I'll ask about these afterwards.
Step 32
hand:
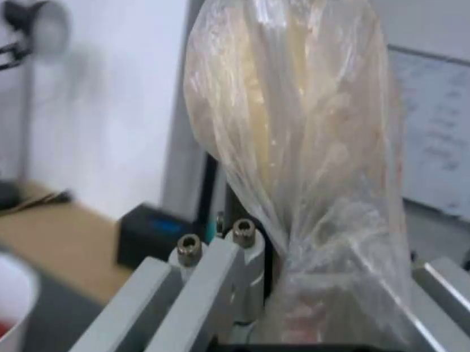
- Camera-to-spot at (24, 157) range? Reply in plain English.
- Looking through the camera, the spot at (24, 157) is about 0.987 metres away.
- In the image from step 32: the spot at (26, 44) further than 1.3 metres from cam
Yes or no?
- No.
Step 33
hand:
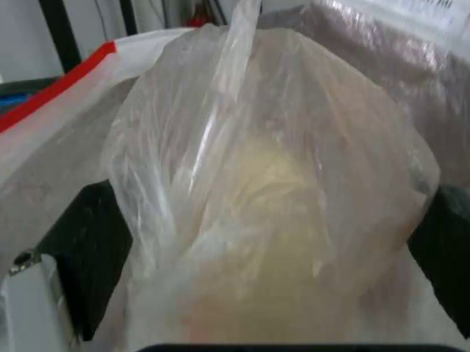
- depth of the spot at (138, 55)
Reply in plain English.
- The image puts the spot at (138, 55) at a depth of 0.259 metres.
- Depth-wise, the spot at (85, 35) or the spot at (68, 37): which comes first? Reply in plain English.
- In this photo, of the spot at (85, 35) and the spot at (68, 37), the one closer to the camera is the spot at (68, 37).
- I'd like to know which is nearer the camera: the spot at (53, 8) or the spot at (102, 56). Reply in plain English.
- Of the spot at (53, 8) and the spot at (102, 56), the lower depth value goes to the spot at (102, 56).
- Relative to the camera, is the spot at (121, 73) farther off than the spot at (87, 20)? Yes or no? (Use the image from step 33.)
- No.
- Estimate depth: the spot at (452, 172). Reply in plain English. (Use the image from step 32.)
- The spot at (452, 172) has a depth from the camera of 2.413 metres.
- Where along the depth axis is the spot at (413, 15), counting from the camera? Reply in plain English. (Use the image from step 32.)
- The distance from the camera to the spot at (413, 15) is 2.321 metres.
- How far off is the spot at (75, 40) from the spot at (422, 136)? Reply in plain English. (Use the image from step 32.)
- The Euclidean distance from the spot at (422, 136) to the spot at (75, 40) measures 2.723 metres.
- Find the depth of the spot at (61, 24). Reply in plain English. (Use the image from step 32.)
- The spot at (61, 24) lies at roughly 0.735 metres from the camera.
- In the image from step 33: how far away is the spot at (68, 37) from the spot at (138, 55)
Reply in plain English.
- The straight-line distance between the spot at (138, 55) and the spot at (68, 37) is 0.663 metres.
